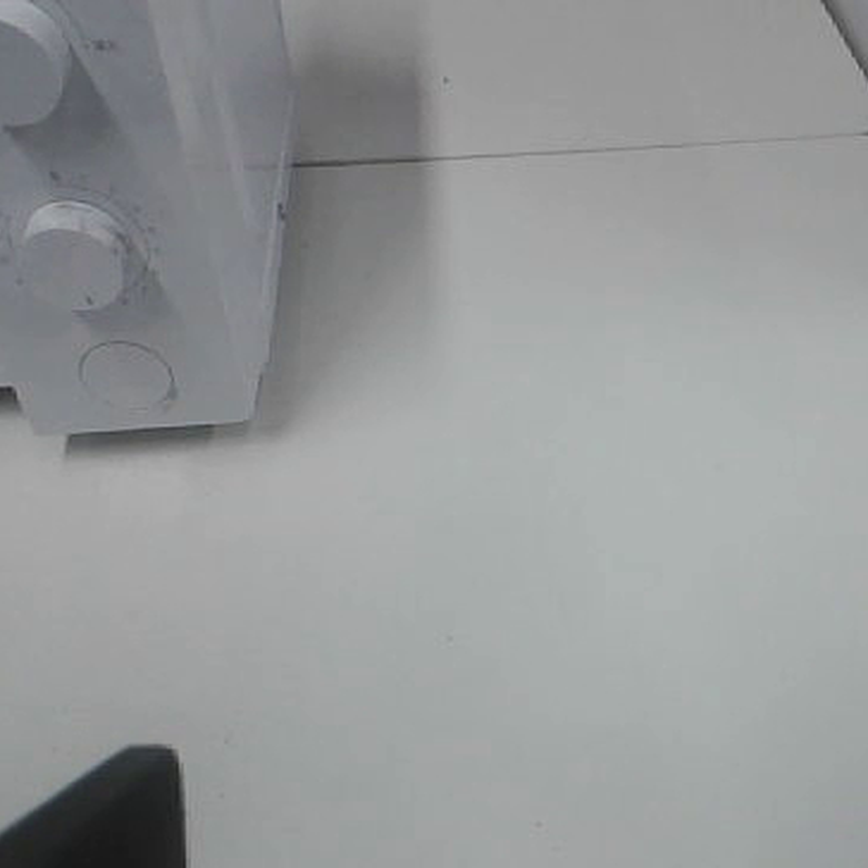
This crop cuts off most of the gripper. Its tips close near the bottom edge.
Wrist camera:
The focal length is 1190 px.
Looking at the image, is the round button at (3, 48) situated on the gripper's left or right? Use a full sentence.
In the photo, the round button at (3, 48) is found to the left of the gripper.
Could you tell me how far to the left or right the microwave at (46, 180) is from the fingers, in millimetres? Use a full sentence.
Measured sideways from the fingers, the position of the microwave at (46, 180) is 176 mm left.
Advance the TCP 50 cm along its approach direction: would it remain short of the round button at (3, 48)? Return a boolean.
false
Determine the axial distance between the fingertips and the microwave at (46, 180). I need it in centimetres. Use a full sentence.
Counting only the direction the gripper points, the microwave at (46, 180) is ahead of the jaw tips by 34.1 cm.
